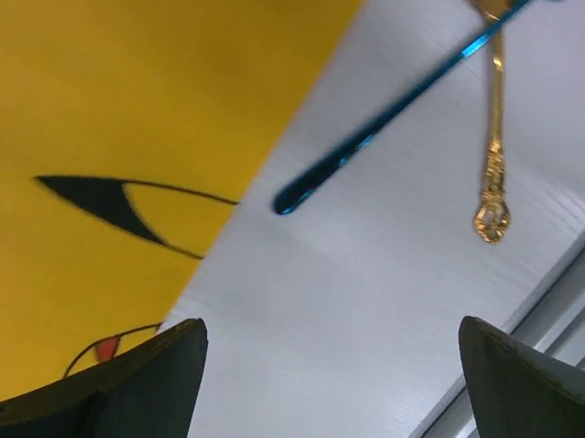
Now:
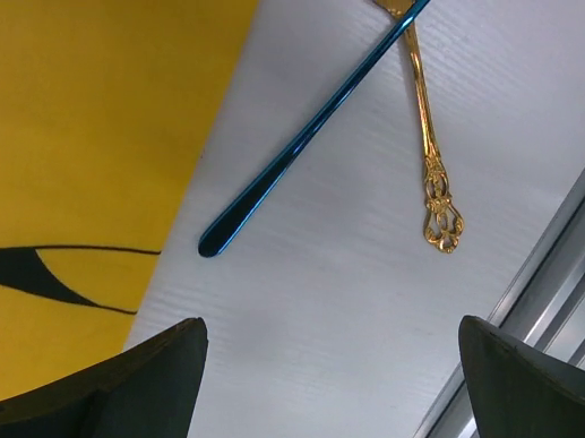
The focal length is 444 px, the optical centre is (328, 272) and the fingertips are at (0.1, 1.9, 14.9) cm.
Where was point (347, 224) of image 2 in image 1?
[409, 204]
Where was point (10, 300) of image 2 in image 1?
[91, 228]
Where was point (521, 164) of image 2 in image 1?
[570, 170]
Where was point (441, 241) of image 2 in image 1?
[488, 232]
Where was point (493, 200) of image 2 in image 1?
[540, 201]
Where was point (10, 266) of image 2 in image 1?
[98, 195]
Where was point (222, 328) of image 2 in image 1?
[266, 295]
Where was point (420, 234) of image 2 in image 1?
[470, 223]
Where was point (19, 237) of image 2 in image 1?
[112, 168]
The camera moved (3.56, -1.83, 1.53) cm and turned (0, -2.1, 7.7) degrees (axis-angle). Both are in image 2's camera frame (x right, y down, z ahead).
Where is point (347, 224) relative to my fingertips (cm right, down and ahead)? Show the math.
Same point in image 1: (409, 204)
Lens distortion: small
Without the rotation = (409, 204) rotated by (0, 2.1, -7.7) degrees = (416, 192)
Disparity in x = 416 − 347 = 69 px
Pixels from centre = 416 − 328 = 88 px
Depth = (focal length × move right − pixels from centre × move ahead) ÷ disparity = (444 × 3.56 − 88 × 1.53) ÷ 69 = (1580.64 − 134.64) ÷ 69 = 1446 ÷ 69 = 21.0 cm
Right of the camera = (x − centre x) × depth ÷ focal length = (347 − 328) × 21.0 ÷ 444 = 0.9 cm
Down from the camera = (y − centre y) × depth ÷ focal length = (224 − 272) × 21.0 ÷ 444 = -2.3 cm
From the fingertips = (right, down, depth) − fingertips = (0.9, -2.3, 21.0) − (0.1, 1.9, 14.9) = (0.8, -4.2, 6.1) cm
Between the fingers? no
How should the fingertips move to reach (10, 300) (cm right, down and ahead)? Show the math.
Same point in image 1: (91, 228)
Lens distortion: small
Without the rotation = (91, 228) rotated by (0, 2.1, -7.7) degrees = (108, 259)
Disparity in x = 108 − 10 = 98 px
Pixels from centre = 108 − 328 = -220 px
Depth = (focal length × move right − pixels from centre × move ahead) ÷ disparity = (444 × 3.56 − (-220) × 1.53) ÷ 98 = (1580.64 − (-336.6)) ÷ 98 = 1917.24 ÷ 98 = 19.6 cm
Right of the camera ≈ -14.2 cm
Down from the camera ≈ 1.3 cm
From the fingertips = (right, down, depth) − fingertips = (-14.2, 1.3, 19.6) − (0.1, 1.9, 14.9) = (-14.3, -0.6, 4.7) cm
Between the fingers? no
